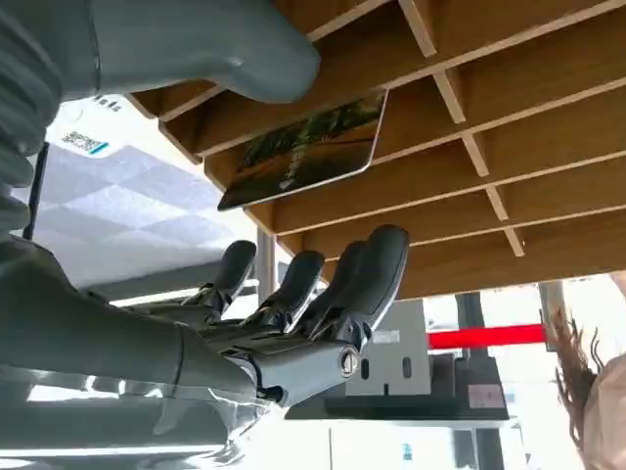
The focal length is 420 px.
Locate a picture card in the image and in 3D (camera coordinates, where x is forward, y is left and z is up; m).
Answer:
(304, 148), at (0.137, 0.003, 0.028)

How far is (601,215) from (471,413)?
860 millimetres

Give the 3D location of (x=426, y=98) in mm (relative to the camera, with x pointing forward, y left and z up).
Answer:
(152, -41, 49)

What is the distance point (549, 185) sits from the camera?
0.163 m

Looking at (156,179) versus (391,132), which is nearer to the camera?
(391,132)

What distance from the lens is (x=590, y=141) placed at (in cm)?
13.7

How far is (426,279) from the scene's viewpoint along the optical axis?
0.211m

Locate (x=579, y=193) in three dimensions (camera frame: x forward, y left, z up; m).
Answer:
(0.156, -0.099, 0.016)

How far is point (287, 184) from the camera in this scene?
0.128m

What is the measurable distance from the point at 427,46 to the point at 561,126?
0.198ft

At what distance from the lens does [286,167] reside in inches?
5.34

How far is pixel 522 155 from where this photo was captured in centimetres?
14.8

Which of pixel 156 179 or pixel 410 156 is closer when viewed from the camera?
pixel 410 156

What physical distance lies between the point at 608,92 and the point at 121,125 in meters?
0.250

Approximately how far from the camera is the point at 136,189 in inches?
87.48

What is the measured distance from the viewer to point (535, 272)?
0.182 m

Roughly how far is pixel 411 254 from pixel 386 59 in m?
0.114

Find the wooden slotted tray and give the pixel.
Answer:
(536, 117)

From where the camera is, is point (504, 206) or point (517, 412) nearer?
point (504, 206)
